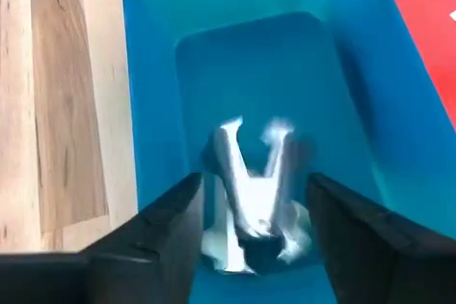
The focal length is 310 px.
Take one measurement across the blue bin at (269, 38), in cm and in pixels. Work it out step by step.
Real span ≈ 12.8 cm
Opposite edges: (132, 103), (441, 103)
Span in the image = 441 - 132 = 309 px
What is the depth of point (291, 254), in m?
0.161
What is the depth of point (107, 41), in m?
0.234
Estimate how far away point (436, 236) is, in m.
0.064
